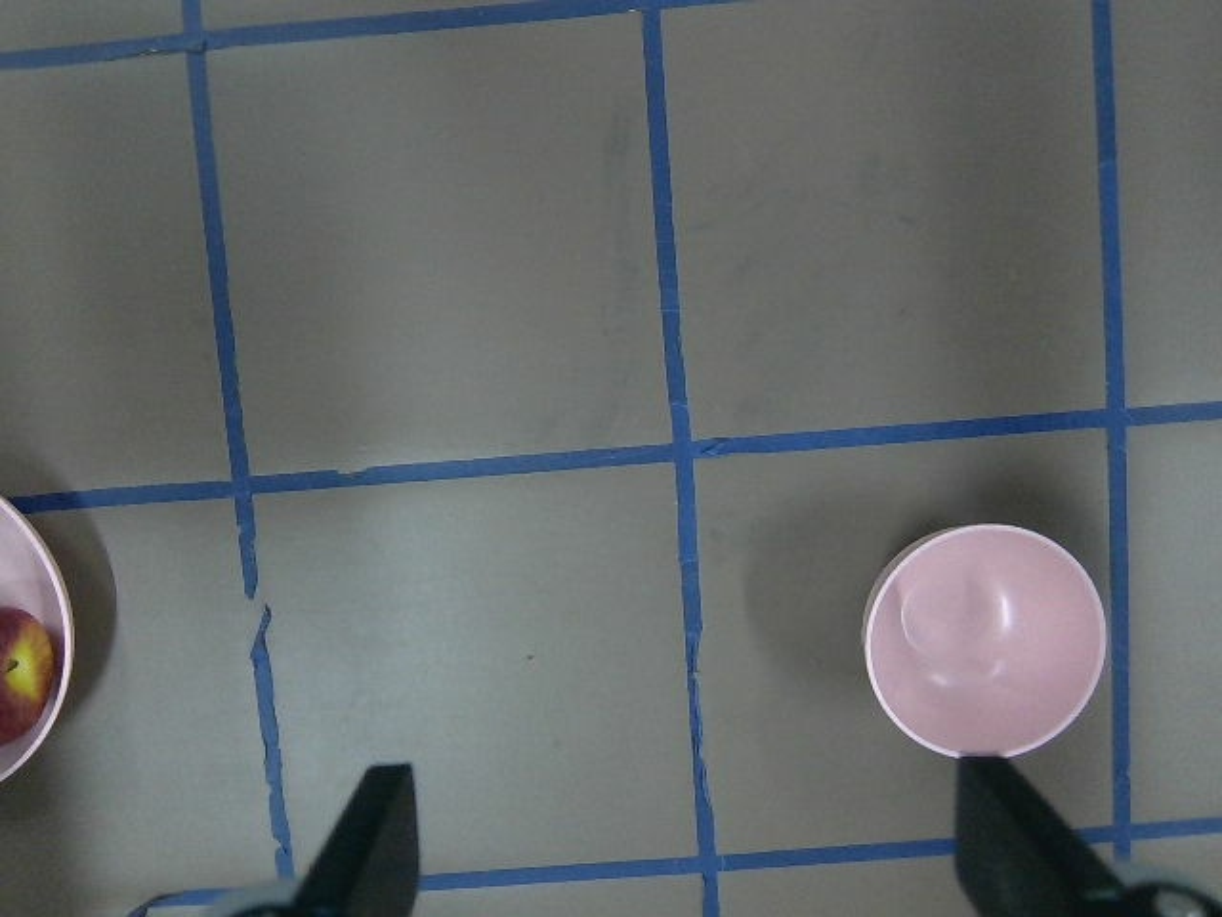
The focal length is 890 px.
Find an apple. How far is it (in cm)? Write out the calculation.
Location: (27, 654)
Opposite edges: (27, 614), (27, 730)
Apparent size = 730 - 614 = 116 px
Actual size ~ 6.2 cm
Distance from the camera = focal length * actual size / apparent size = 890 * 6.2 / 116 = 47.6 cm
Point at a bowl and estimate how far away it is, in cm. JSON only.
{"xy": [986, 625], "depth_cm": 48.7}
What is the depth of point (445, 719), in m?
0.50
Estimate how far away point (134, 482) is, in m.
0.49
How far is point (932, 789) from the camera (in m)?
0.50
